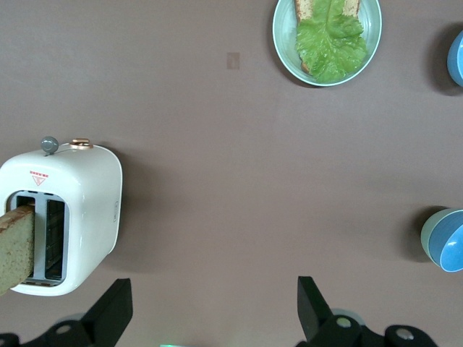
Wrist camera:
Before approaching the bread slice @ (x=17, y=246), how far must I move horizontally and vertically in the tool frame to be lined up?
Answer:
It's 294 mm to the left and 55 mm down.
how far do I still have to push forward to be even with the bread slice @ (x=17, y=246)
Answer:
Approx. 220 mm.
